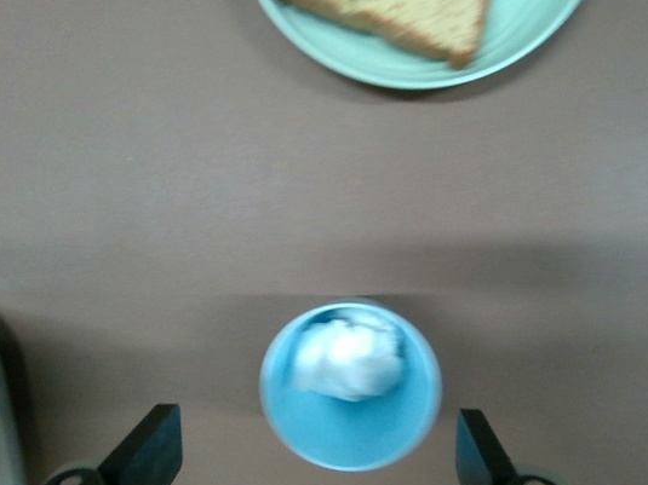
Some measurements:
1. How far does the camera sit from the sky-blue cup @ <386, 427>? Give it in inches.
9.1
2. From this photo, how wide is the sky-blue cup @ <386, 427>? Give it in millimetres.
85
